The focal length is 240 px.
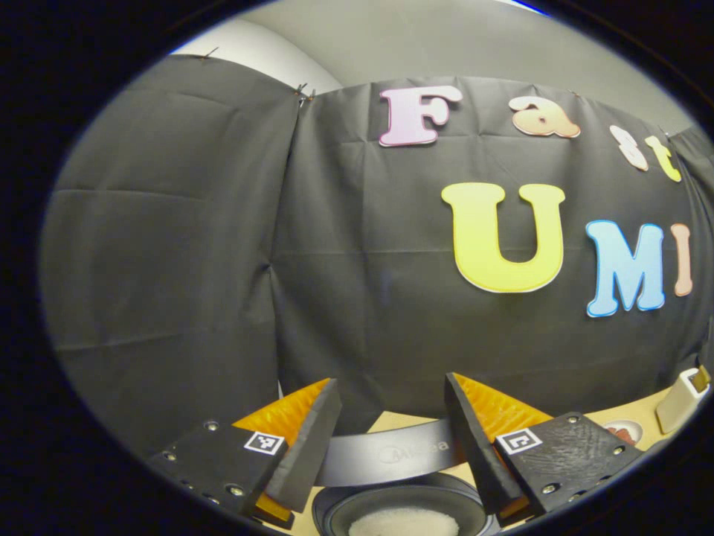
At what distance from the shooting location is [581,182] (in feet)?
1.40

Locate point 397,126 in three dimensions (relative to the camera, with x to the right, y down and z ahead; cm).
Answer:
(12.0, -56.2, 68.3)

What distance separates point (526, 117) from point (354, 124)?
25.05 inches

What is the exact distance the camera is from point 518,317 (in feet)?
1.64

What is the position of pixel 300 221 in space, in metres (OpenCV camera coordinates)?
(-0.190, -0.172, 0.753)

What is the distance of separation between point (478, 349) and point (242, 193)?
0.88 m

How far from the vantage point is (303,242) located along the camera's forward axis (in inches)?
29.02

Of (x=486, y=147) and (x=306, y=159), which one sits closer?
(x=486, y=147)

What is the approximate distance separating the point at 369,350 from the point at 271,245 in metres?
0.50

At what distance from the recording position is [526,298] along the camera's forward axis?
1.619 feet

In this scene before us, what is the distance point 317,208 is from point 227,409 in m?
0.78

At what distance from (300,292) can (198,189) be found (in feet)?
1.60

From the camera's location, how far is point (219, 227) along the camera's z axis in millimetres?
616

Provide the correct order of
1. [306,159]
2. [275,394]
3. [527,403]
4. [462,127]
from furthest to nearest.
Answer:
1. [306,159]
2. [275,394]
3. [462,127]
4. [527,403]

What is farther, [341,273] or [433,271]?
[341,273]

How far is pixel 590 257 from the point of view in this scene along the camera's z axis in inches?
16.48

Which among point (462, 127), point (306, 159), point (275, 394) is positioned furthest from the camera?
point (306, 159)

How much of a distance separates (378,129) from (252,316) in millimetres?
818

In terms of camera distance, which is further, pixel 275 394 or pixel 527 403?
pixel 275 394

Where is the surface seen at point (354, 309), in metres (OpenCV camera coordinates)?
(-0.009, 0.133, 0.668)

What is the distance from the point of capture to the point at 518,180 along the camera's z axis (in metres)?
0.52

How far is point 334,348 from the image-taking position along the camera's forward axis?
0.70m

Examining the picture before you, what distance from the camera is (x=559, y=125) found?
0.44m
